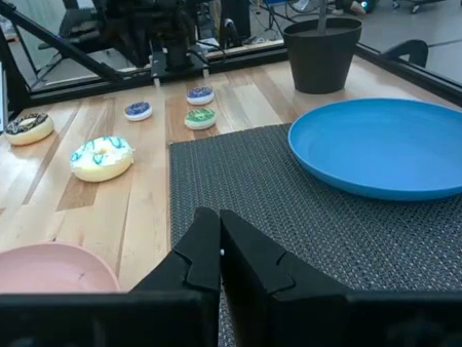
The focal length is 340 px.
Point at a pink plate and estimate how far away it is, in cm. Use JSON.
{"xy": [48, 268], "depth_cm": 30.2}
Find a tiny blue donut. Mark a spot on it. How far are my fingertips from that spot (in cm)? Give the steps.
Where the fingertips would meet: pixel (217, 223), depth ≈ 10.9 cm
Tiny blue donut: pixel (140, 110), depth ≈ 58.8 cm
Ahead = object depth − fingertip depth = 58.8 − 10.9 = 47.9 cm
Right of the fingertips ≈ -8.9 cm
Down from the fingertips ≈ -11.6 cm
Distance = √(ahead² + right² + down²) = √(47.9² + (-8.9)² + (-11.6)²) = 50.1 cm
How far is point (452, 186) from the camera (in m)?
0.286
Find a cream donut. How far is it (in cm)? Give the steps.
Position in the image: (101, 158)
Edge pixels: (72, 168), (132, 149)
Size in pixels = √((132 − 72)² + (168 − 149)²) = 63 px
Physical size ≈ 7.9 cm
Distance = focal length × physical size / size in pixels = 340 × 7.9 / 63 = 42.6 cm
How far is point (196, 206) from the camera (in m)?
0.362
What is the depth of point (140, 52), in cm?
51.9
